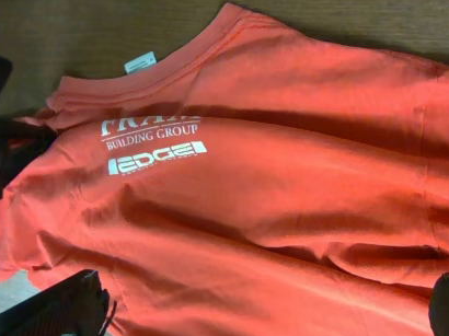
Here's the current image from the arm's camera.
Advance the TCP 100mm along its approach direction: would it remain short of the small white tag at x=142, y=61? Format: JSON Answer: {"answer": true}
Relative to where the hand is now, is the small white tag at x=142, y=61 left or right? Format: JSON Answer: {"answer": "left"}
